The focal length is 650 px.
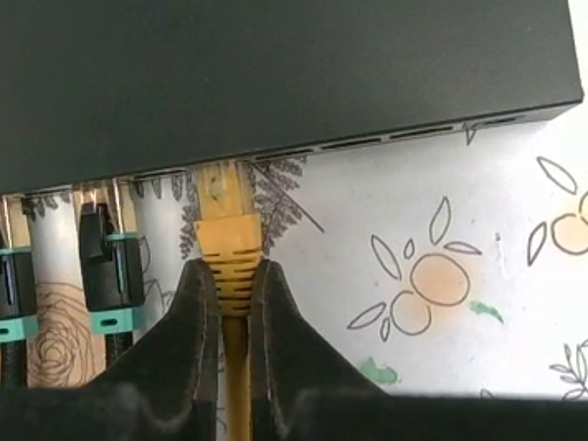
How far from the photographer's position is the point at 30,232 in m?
0.17

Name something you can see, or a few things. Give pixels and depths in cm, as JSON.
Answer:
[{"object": "yellow plug", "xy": [228, 225], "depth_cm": 13.7}]

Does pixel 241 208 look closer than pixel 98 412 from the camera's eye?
No

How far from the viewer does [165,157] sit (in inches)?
5.28

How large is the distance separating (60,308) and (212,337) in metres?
0.08

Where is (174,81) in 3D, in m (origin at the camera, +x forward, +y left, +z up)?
(0.133, 0.025, 0.029)

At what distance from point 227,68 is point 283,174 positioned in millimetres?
32

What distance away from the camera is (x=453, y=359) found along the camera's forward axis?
0.484ft

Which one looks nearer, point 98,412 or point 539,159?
point 98,412

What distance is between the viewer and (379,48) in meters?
0.13

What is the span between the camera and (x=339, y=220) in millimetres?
151

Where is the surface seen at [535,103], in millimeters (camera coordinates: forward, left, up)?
(121, -44, 21)

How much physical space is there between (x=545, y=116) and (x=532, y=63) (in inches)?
0.66

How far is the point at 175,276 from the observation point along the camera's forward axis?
0.16 meters

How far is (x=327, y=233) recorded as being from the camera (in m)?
0.15

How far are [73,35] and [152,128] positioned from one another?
0.090 feet

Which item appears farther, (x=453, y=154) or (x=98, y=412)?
(x=453, y=154)

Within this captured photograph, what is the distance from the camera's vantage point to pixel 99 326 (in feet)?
0.49
